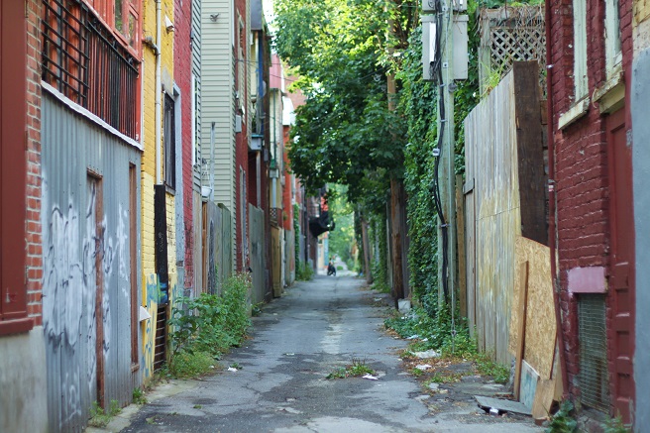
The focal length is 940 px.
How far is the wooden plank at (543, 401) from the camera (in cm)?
840.6
